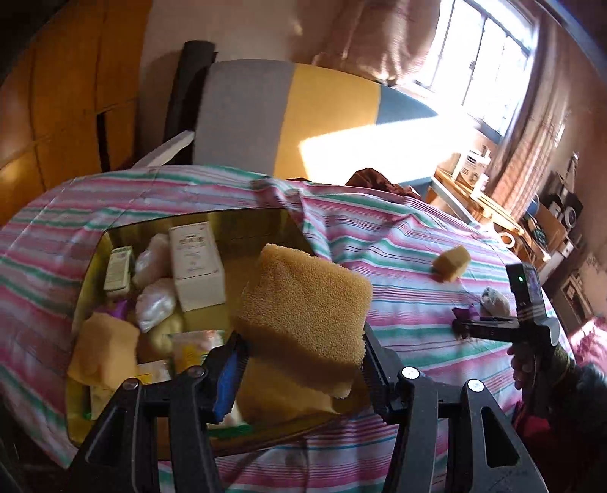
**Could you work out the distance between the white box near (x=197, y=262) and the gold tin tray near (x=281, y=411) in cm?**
17.2

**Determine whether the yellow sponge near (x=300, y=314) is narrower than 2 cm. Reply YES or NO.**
NO

